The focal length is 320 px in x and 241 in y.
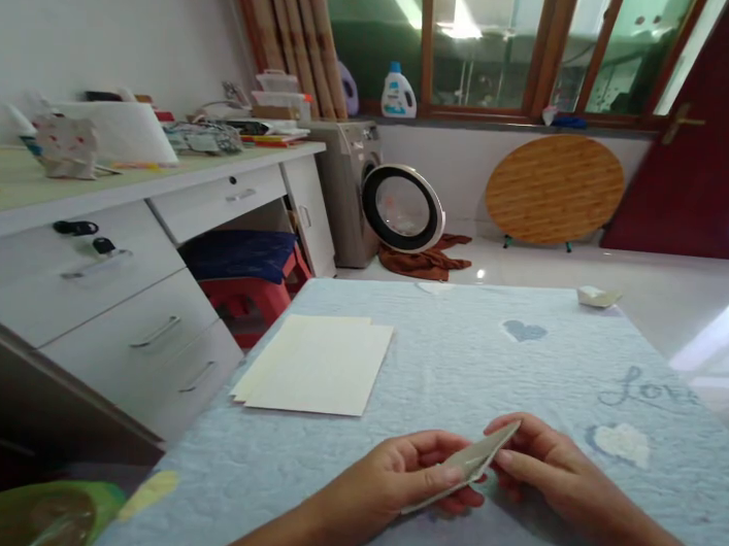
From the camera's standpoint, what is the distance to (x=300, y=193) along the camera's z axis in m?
1.22

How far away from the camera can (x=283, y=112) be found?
1387 mm

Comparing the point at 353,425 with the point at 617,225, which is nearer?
the point at 353,425

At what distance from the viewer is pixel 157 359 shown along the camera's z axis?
28.61 inches

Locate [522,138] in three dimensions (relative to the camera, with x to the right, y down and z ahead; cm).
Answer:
(93.1, -106.0, 181.7)

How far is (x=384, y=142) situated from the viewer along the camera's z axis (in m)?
1.96

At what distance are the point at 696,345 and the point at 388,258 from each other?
4.32 meters

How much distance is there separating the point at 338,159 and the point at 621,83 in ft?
5.75

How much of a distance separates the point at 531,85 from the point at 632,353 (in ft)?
6.74

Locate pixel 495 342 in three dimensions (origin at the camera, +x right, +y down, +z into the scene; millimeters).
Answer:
(201, 142, 451)

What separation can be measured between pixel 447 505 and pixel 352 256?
1.59 meters

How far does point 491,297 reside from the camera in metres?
0.57

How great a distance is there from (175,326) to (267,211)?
25.93 inches

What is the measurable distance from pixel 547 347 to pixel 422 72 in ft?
6.92

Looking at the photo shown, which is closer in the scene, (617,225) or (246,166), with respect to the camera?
(246,166)

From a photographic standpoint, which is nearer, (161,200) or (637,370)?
(637,370)

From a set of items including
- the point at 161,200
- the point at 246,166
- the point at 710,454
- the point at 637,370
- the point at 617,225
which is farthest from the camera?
the point at 617,225

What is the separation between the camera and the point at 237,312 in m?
1.54

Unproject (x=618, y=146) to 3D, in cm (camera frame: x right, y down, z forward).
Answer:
(143.5, -96.9, 161.9)

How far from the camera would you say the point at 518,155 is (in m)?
1.77

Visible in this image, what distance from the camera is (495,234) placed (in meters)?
2.15

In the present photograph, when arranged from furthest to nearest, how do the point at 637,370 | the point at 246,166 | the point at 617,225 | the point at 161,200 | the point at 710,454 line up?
the point at 617,225, the point at 246,166, the point at 161,200, the point at 637,370, the point at 710,454

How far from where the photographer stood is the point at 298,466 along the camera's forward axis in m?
0.31
